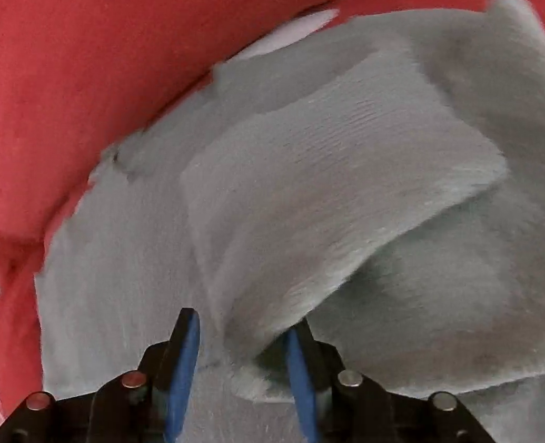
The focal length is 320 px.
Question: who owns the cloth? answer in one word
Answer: unknown

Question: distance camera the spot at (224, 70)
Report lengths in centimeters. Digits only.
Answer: 22.5

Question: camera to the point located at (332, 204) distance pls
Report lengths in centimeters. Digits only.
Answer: 12.8

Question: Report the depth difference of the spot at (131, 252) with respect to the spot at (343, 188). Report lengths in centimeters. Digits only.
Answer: 10.0

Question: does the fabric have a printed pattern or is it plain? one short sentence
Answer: it looks plain, with no printed pattern.

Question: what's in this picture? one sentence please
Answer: a close-up of a folded grey piece of fabric lying on a red surface, with dark gripper fingers reaching in from the bottom edge.

